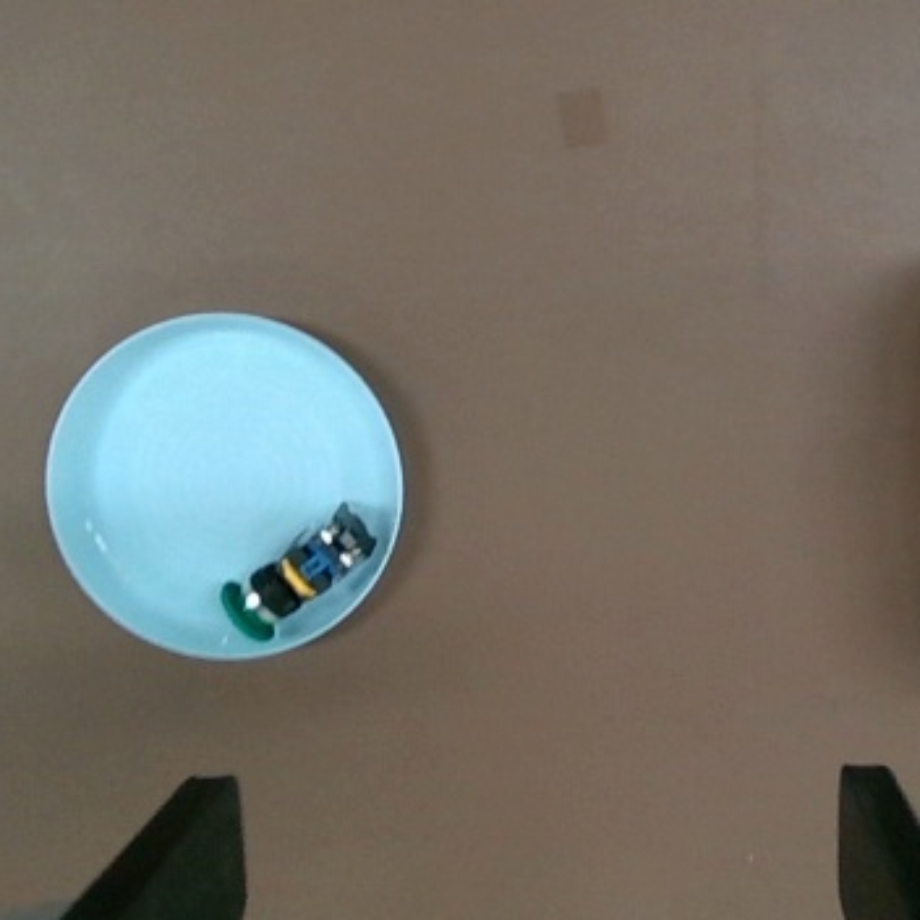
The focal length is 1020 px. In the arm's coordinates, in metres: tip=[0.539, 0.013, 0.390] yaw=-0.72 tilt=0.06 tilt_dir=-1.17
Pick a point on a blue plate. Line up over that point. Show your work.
Blue plate: at (218, 435)
Where the gripper would land: (553, 439)
Error right in the image ~ -0.181 m
Error up in the image ~ 0.008 m
Image right, in the arm's axes = (cos(yaw), sin(yaw)) = (cos(-0.72), sin(-0.72)) = (0.752, -0.659)
Image up, in the arm's axes = (-sin(yaw), cos(yaw)) = (0.659, 0.752)
Move = error right * image right + error up * image up = -0.181 * (0.752, -0.659) + 0.008 * (0.659, 0.752) = (-0.131, 0.125) m
Goal = tip + move = (0.539, 0.013) + (-0.131, 0.125) = (0.408, 0.138) m
Length of the move = sqrt((-0.131)**2 + 0.125**2) = 0.181 m
Lined up to begin with (within 0.02 m)? 0.181 >= 0.02, so no
